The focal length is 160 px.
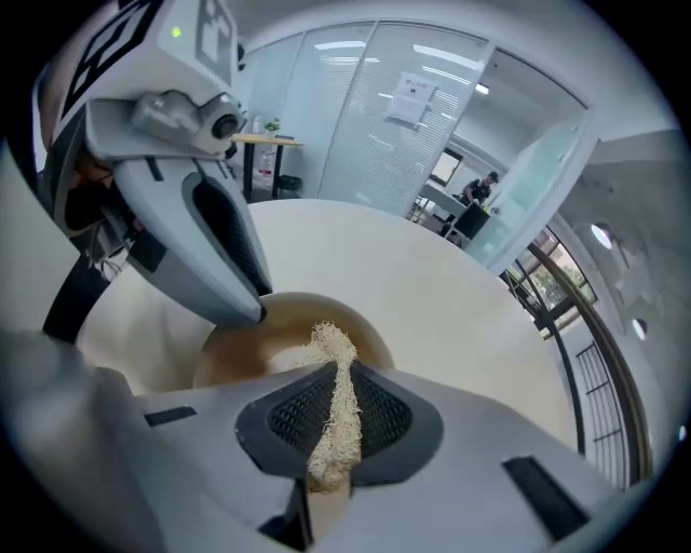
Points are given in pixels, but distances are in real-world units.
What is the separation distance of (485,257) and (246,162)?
260.0 cm

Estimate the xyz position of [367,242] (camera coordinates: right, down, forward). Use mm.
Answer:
(42, -74, 314)

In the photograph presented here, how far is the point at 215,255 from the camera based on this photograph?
0.228 feet

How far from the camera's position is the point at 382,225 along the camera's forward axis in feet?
1.329

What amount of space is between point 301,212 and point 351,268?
0.182 m

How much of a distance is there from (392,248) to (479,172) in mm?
4097

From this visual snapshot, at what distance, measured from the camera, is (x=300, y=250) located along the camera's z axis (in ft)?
0.777

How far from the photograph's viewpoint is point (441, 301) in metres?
0.254

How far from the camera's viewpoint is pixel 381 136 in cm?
113.6

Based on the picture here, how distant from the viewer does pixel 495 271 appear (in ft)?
3.739

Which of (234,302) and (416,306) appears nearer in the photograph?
(234,302)

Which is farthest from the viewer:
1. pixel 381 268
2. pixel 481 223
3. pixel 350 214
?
pixel 481 223

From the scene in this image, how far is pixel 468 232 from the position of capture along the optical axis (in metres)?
1.951

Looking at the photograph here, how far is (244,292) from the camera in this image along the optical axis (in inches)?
3.37

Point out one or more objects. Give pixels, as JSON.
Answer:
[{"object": "bowl", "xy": [292, 310]}]

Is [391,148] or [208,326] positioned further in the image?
[391,148]

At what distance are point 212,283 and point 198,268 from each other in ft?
0.033

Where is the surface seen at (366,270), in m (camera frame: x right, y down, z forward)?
(0.031, -0.014, 0.249)
